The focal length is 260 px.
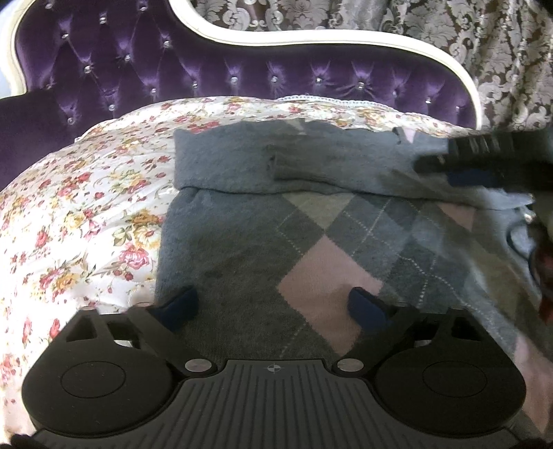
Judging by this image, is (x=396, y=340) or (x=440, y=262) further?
(x=440, y=262)

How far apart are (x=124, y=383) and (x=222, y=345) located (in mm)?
74

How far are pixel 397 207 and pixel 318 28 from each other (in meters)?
0.519

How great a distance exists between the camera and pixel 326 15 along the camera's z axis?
1.416 feet

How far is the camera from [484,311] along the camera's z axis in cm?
12.1

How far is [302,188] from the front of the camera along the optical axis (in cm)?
22.0

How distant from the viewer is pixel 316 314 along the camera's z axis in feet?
0.435

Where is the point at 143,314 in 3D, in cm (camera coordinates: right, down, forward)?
(-4.9, 3.1, 8.4)

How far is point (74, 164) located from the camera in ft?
0.944

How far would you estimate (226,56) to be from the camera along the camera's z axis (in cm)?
47.8

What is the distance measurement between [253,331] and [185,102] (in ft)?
1.475

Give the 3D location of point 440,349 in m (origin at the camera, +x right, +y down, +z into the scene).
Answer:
(0.049, 0.035, 0.059)

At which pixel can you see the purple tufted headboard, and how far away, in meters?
(242,79), 0.505 meters

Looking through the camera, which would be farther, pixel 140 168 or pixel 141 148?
pixel 141 148

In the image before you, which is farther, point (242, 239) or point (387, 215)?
point (387, 215)

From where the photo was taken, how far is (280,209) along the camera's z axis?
20.0cm

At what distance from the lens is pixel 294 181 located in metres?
0.227

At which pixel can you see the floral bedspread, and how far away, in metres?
[86,214], 0.204 metres

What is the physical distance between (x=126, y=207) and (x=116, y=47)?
1.602ft
